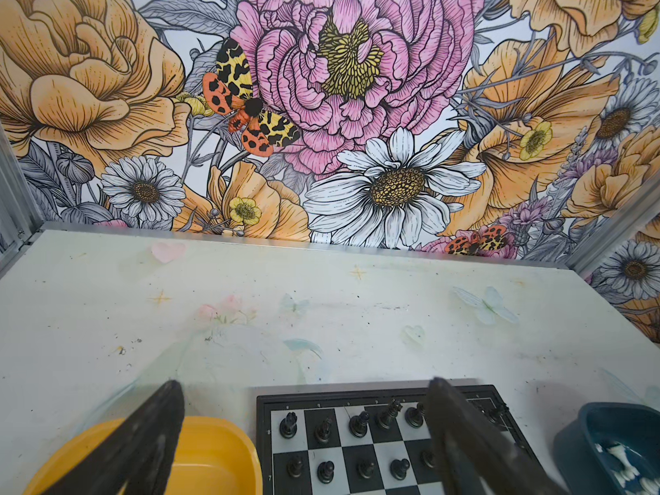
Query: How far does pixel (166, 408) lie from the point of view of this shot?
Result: 7.5cm
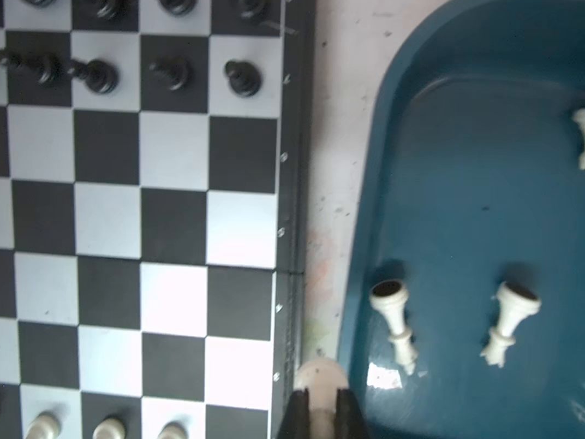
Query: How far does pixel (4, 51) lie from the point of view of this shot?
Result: 17.4cm
